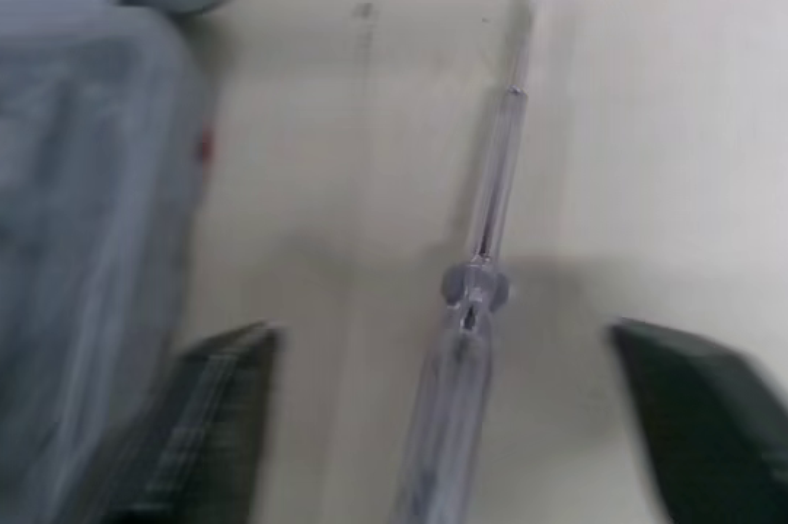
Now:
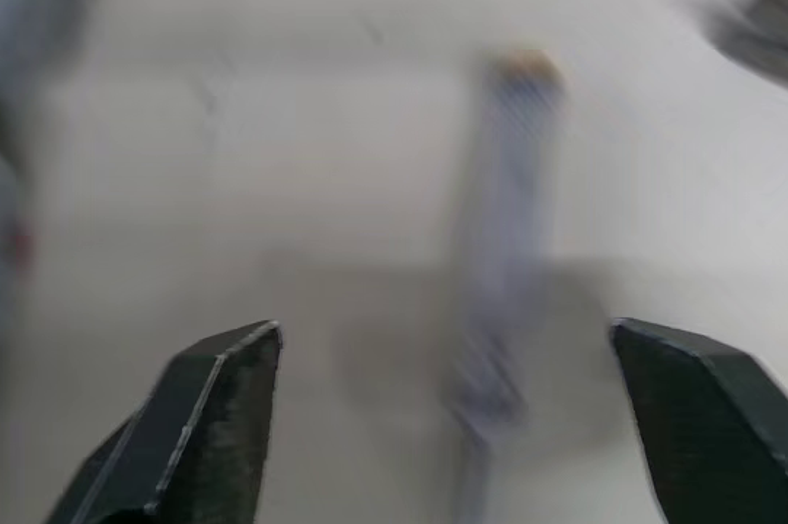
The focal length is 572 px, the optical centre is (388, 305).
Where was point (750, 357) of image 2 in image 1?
on the gripper
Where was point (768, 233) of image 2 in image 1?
out of view
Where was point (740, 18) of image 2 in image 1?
out of view
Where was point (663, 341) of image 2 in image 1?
on the gripper
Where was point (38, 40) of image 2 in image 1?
out of view
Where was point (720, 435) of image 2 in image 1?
on the gripper
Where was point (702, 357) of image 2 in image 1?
on the gripper
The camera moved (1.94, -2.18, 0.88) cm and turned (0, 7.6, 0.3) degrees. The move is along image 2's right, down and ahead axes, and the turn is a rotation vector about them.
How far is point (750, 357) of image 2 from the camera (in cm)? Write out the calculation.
Same point in image 1: it moves with the camera, so can't triangulate
Estimated depth: about 7.4 cm
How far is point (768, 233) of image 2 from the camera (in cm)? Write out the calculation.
Same point in image 1: out of view, so can't triangulate
Estimated depth: about 11.0 cm
